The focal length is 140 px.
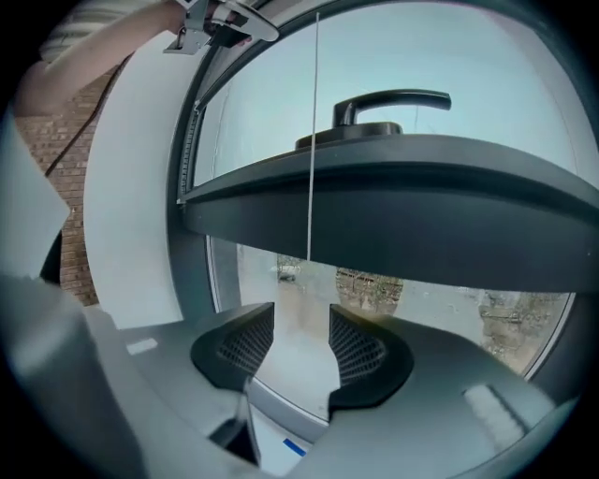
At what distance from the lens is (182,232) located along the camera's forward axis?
13.09 inches

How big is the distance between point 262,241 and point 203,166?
34.0 cm

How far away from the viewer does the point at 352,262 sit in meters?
0.10

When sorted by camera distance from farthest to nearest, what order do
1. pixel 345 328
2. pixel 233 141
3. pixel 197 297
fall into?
pixel 197 297, pixel 233 141, pixel 345 328

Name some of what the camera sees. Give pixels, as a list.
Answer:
- thin pull cord [313, 146]

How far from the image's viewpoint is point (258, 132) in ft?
0.83

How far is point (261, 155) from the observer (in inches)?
10.14

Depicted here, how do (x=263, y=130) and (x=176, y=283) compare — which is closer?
(x=263, y=130)

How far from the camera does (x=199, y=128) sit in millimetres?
283

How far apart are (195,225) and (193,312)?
32.7 cm

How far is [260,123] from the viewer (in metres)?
0.25

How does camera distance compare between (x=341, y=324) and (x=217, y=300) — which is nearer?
(x=341, y=324)

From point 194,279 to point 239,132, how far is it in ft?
1.45

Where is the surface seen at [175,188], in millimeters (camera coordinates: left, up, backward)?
(344, 126, -298)

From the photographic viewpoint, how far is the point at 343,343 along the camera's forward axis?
8.1 centimetres

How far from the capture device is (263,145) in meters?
0.25

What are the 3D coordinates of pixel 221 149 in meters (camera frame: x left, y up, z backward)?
(0.230, 0.245, -0.336)

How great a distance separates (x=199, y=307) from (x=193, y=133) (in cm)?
53.9
